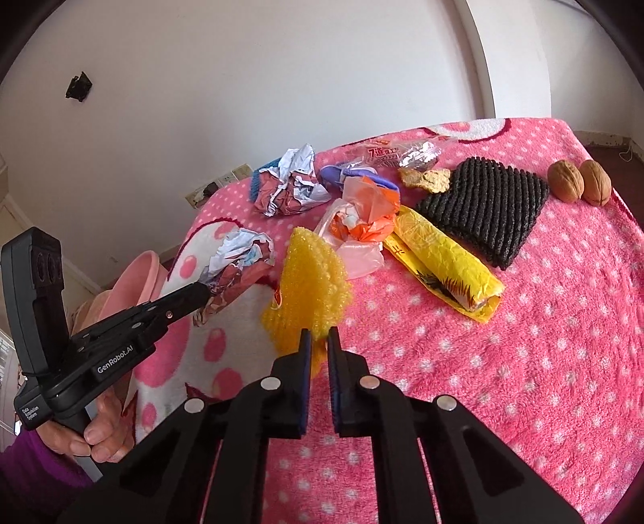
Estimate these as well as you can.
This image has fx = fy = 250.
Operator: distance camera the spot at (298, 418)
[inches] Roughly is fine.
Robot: approx. 3in
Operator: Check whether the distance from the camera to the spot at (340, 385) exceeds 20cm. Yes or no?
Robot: no
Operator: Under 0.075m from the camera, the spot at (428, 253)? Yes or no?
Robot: no
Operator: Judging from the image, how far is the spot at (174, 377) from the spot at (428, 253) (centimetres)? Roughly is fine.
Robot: approx. 23cm
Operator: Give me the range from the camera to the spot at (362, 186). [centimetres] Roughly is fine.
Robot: approx. 14cm
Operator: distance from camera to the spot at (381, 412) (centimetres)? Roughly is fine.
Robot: approx. 6cm
